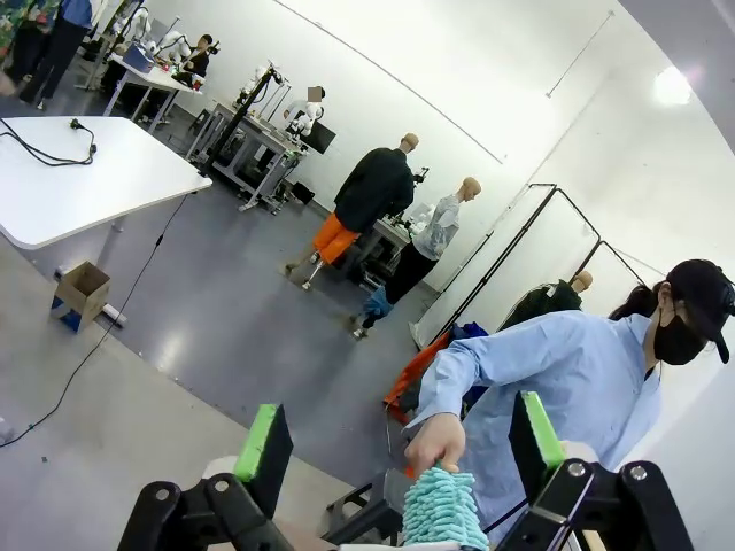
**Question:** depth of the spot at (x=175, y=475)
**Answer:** Close to 4.7 feet.

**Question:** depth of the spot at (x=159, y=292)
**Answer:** Close to 7.7 feet.

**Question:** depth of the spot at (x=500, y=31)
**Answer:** Close to 16.5 feet.

